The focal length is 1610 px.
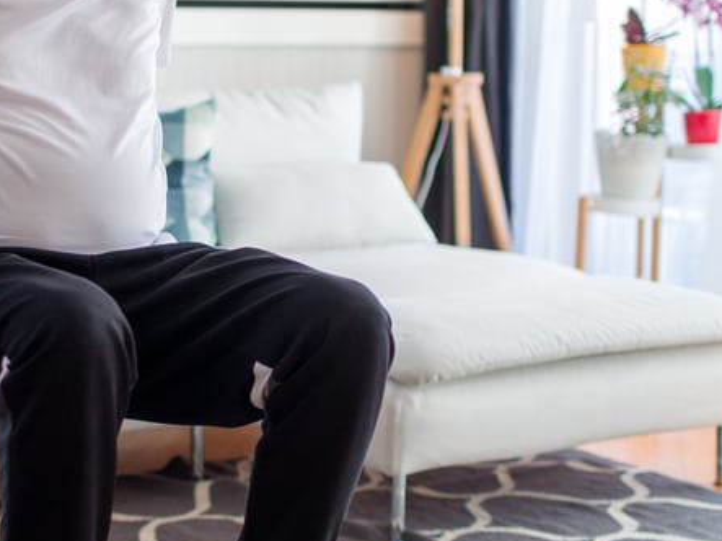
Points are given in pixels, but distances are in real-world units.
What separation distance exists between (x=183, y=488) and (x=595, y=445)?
975mm

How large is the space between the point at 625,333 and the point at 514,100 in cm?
178

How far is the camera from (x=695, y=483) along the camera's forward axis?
3.23m

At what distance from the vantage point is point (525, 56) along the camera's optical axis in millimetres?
4575

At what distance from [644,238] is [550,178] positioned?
0.35 m

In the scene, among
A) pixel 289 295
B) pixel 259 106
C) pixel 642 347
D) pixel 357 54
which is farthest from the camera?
pixel 357 54

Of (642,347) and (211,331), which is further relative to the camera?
(642,347)

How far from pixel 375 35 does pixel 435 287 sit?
5.55ft

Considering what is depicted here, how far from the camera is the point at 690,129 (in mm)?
3842

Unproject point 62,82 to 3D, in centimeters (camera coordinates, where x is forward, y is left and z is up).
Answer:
(187, 35, 22)

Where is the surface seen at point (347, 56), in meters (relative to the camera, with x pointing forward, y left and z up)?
(4.59, 0.04, 0.61)

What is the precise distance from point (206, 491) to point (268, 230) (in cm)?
66

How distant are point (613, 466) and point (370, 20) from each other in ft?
5.79

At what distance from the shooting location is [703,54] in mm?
4073

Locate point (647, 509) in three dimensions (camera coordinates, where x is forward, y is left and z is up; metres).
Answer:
(3.02, -0.53, -0.44)

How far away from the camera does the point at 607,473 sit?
3271 mm

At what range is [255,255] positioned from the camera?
184cm

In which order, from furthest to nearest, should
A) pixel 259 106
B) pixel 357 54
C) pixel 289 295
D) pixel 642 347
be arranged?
pixel 357 54, pixel 259 106, pixel 642 347, pixel 289 295

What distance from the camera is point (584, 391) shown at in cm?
291

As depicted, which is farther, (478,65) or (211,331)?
(478,65)

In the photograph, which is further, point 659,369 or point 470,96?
point 470,96

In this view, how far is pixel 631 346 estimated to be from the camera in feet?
9.68

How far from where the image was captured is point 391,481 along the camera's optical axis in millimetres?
2964
